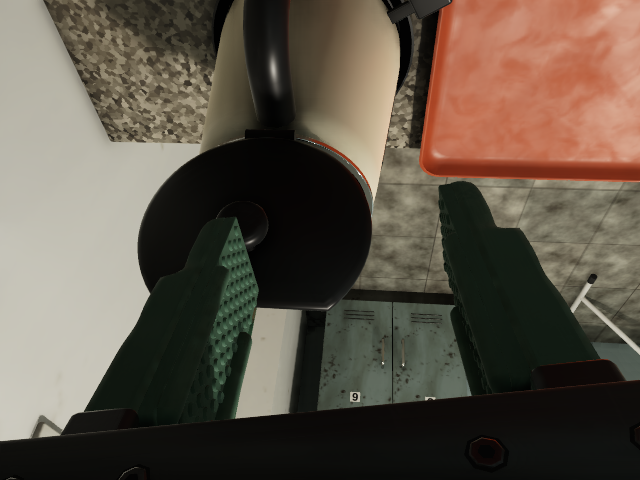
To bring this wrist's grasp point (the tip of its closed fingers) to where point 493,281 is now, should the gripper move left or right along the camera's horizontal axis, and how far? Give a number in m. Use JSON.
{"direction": "right", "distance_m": 0.027}

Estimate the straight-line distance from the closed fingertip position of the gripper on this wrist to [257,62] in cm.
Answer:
14.5

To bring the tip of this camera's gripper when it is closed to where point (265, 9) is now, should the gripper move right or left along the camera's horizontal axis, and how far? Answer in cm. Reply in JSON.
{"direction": "left", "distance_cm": 3.4}

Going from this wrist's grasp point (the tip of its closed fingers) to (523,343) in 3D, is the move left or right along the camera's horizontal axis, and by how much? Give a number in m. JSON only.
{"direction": "right", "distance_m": 0.027}

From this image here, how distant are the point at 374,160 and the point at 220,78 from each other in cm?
12.3

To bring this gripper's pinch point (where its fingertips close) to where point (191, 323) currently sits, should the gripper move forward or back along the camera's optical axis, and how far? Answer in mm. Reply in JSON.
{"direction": "back", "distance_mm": 46}

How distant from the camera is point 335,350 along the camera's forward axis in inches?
85.47

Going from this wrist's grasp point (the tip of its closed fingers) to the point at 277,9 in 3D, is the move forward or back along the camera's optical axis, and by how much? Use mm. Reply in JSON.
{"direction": "forward", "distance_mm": 99}

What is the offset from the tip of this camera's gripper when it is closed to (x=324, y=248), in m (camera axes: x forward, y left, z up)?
(0.084, 0.005, -0.004)

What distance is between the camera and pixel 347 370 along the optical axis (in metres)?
2.11

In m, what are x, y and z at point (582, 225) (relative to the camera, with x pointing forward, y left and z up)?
(1.926, -1.002, 0.055)

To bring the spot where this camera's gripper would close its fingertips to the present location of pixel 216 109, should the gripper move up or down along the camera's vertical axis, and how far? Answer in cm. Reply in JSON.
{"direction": "up", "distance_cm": 8.6}

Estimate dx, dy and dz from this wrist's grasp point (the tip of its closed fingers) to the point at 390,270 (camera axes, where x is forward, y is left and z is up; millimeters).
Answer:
(2111, -310, -137)

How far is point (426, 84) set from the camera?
49.4 centimetres

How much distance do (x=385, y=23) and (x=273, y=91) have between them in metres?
0.17

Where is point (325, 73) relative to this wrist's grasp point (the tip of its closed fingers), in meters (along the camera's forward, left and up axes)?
(0.169, 0.003, 0.107)

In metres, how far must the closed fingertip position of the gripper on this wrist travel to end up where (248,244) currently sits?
0.08

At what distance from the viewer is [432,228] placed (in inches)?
79.43

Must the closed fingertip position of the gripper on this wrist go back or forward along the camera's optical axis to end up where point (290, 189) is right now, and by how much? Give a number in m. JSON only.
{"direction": "forward", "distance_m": 0.101}
